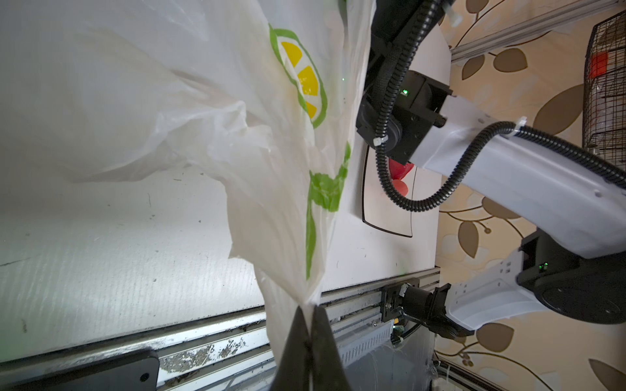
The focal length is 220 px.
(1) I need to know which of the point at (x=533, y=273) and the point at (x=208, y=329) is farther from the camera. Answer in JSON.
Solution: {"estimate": "point at (x=533, y=273)"}
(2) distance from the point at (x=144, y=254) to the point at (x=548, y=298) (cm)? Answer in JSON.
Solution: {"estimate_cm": 41.9}
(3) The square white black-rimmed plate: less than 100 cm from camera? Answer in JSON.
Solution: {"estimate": true}
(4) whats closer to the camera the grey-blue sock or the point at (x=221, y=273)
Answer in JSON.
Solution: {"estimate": null}
